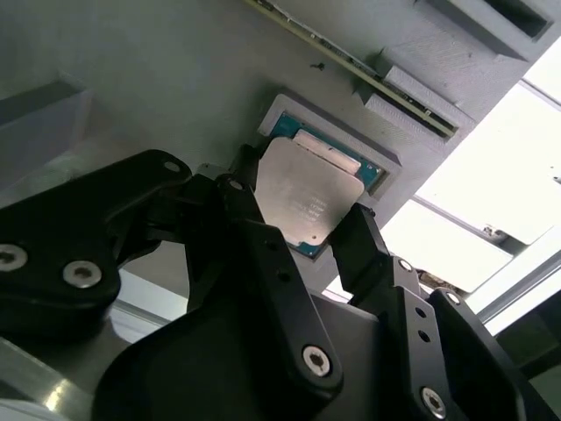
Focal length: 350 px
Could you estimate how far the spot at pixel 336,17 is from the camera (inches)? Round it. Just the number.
5
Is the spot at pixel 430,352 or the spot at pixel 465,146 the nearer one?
spot at pixel 430,352
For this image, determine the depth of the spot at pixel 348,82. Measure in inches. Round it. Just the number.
5
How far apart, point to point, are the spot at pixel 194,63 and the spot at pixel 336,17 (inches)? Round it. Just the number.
2
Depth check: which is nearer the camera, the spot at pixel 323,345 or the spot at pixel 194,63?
spot at pixel 323,345
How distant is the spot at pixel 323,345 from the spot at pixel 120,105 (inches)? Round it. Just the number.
5
